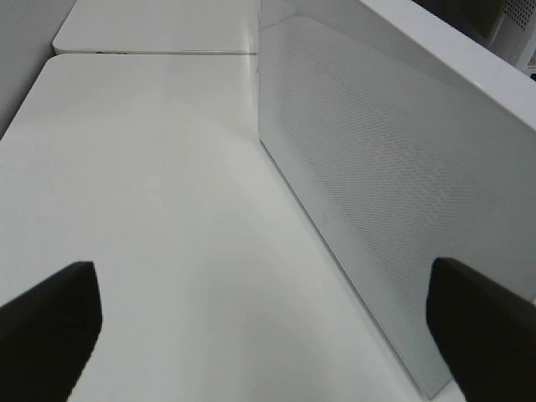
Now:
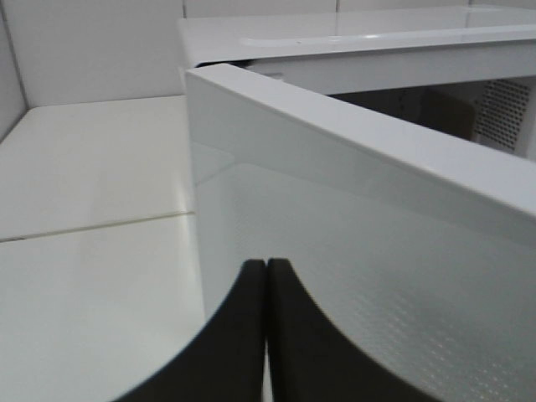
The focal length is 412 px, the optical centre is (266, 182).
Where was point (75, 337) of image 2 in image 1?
[168, 124]
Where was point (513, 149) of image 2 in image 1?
[524, 29]
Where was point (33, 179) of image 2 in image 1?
[126, 7]
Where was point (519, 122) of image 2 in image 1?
[534, 6]
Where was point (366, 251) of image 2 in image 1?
[353, 58]
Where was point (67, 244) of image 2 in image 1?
[158, 62]
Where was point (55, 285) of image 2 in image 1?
[152, 89]
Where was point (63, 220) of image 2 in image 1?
[153, 44]
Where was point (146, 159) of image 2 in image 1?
[219, 2]
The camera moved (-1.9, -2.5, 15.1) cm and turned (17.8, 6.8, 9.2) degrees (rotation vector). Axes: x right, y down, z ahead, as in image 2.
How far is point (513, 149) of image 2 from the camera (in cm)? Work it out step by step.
Same point in image 1: (524, 29)
Lens distortion: small
With the camera's turn undone = (524, 29) rotated by (-17.8, -6.8, -9.2) degrees = (431, 138)
Shift in x = 431 - 513 = -82 px
Pixels from centre = 431 - 266 = 165 px
Depth = (focal length * move right - pixels from centre * move ahead) / shift = (412 * (-1.9) - 165 * 15.1) / (-82) = (-782.8 - 2491.5) / (-82) = -3274.3 / (-82) = 39.9 cm
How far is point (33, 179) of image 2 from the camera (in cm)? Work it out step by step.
Same point in image 1: (126, 7)
Lens distortion: small
With the camera's turn undone = (126, 7) rotated by (-17.8, -6.8, -9.2) degrees = (65, 166)
Shift in x = 65 - 33 = 32 px
Pixels from centre = 65 - 266 = -201 px
Depth = (focal length * move right - pixels from centre * move ahead) / shift = (412 * (-1.9) - (-201) * 15.1) / 32 = (-782.8 - (-3035.1)) / 32 = 2252.3 / 32 = 70.4 cm
